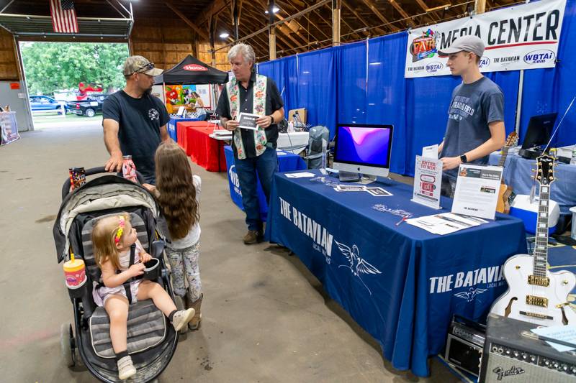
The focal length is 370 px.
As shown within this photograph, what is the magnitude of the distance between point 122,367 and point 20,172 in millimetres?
7697

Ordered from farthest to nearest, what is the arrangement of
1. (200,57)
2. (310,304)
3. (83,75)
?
(83,75)
(200,57)
(310,304)

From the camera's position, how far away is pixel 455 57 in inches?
86.6

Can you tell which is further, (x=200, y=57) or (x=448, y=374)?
(x=200, y=57)

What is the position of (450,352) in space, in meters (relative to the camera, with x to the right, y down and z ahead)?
(0.81, 0.81, 1.84)

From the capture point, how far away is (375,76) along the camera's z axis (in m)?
6.12

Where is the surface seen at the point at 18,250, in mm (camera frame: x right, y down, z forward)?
(-2669, 584, 3633)

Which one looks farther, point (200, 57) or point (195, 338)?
point (200, 57)

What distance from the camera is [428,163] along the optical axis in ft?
6.70

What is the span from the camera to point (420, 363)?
174cm

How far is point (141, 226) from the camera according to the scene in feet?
6.56

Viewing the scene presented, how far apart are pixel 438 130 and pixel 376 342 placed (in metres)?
3.92

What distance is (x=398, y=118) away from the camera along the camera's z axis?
5.86 m

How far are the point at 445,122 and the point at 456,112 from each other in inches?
121

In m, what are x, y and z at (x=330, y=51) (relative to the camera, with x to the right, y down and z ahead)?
(0.83, -2.71, 7.07)

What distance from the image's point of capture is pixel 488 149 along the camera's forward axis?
83.9 inches

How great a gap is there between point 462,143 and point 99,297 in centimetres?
224

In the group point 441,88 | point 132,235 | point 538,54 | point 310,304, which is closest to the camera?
point 132,235

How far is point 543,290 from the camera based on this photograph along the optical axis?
5.71ft

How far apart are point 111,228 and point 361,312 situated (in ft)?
4.68

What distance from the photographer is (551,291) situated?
5.66ft

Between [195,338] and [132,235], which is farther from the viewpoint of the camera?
[195,338]

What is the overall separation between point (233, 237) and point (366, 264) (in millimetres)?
2045
